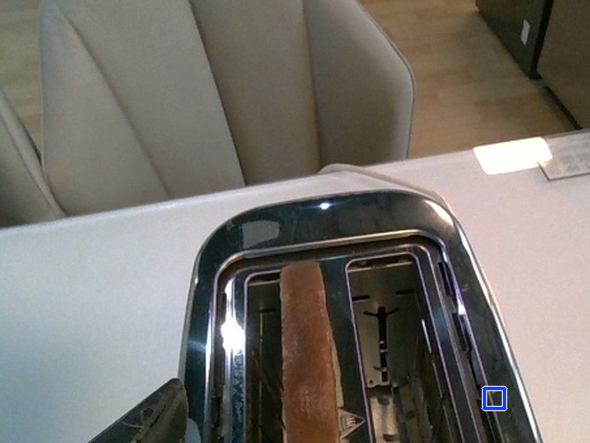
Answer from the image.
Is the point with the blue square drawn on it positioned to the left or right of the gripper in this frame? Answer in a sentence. Measured against the claw, the point with the blue square drawn on it lies right.
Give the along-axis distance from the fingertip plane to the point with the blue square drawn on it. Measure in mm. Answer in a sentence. The forward distance from the fingertips along the approach axis to the point with the blue square drawn on it is 91 millimeters.
